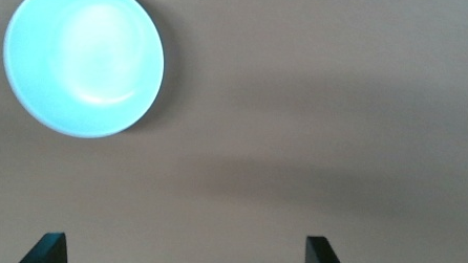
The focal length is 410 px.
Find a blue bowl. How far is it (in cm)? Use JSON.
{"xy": [82, 43], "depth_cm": 34.0}
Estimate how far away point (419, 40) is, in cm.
34.2
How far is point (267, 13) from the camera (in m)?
0.34
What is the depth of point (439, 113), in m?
0.36
